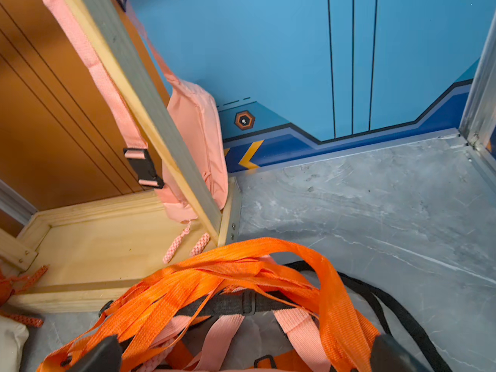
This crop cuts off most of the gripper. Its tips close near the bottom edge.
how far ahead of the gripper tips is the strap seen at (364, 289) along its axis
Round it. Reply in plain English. In the gripper's forward direction, the gap from the tips to the strap seen at (364, 289) measures 0.21 metres.
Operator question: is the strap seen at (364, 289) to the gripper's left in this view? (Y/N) N.
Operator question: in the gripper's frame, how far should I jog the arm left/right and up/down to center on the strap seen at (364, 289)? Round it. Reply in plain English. To line the gripper up with the strap seen at (364, 289) in its own frame, it should move 0.17 metres to the right and 0.18 metres down.
